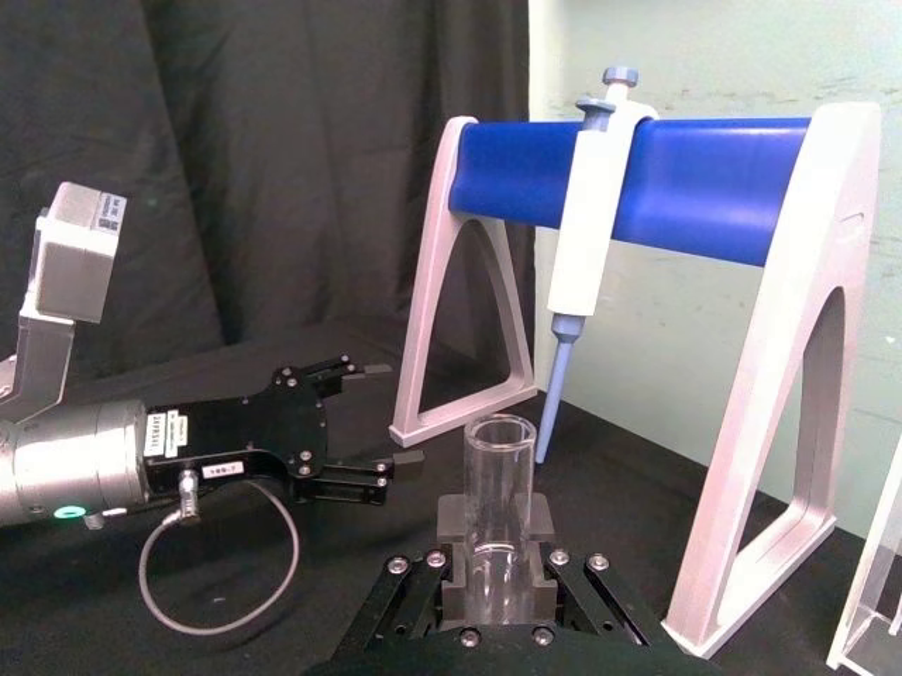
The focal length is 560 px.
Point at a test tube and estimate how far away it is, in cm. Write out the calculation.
Pixel: (496, 542)
Edge pixels: (465, 518), (529, 518)
Size in the image = 529 - 465 = 64 px
Real size ≈ 1.6 cm
Distance = focal length · real size / size in the image = 560 · 1.6 / 64 = 14.0 cm
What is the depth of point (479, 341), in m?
0.947
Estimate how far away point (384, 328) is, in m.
0.780
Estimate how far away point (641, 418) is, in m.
0.876
